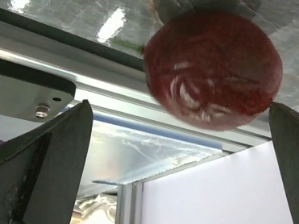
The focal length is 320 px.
- left or right of the jaws: the round plum near 211,70
= right
